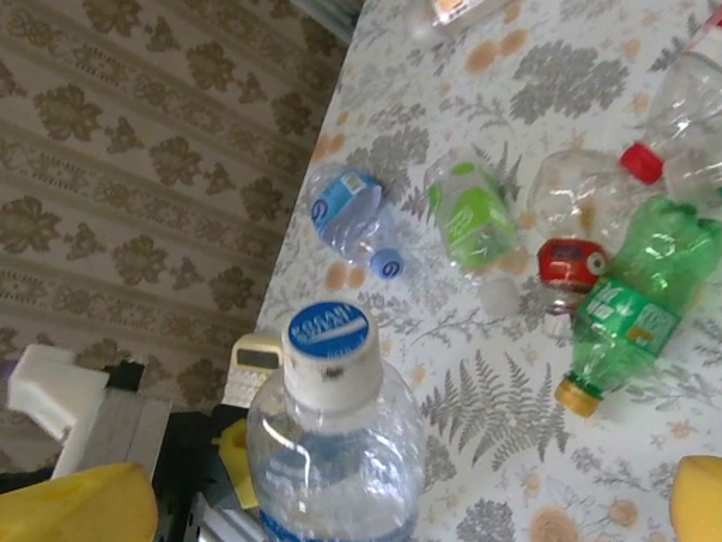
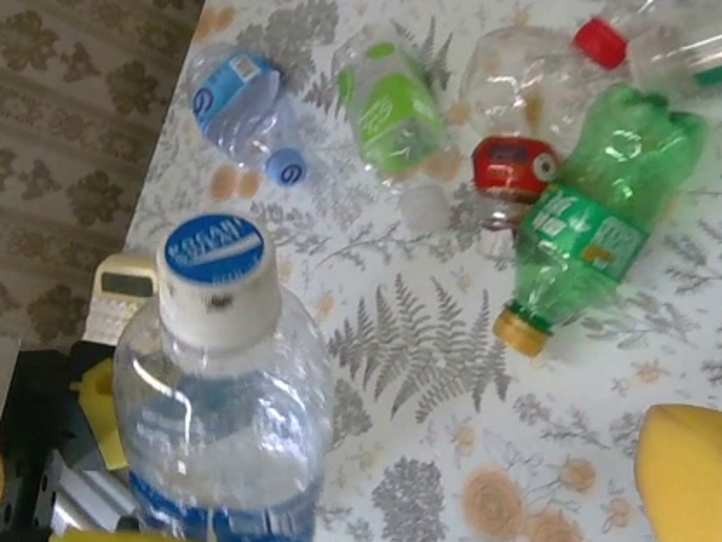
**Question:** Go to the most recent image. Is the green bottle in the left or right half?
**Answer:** right

